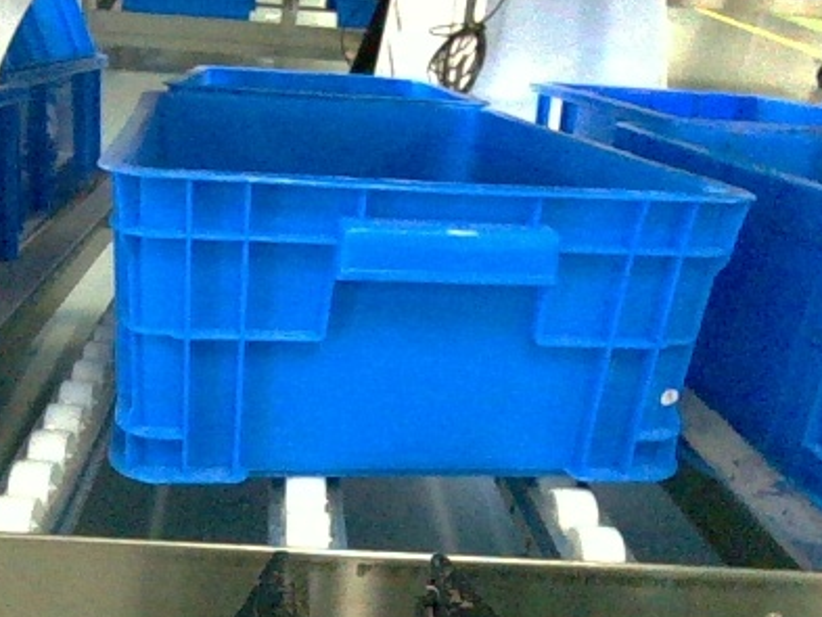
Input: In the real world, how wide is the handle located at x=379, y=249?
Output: approx. 28 millimeters
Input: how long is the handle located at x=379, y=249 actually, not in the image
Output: approx. 101 millimeters
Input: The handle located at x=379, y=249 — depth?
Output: approx. 382 millimeters
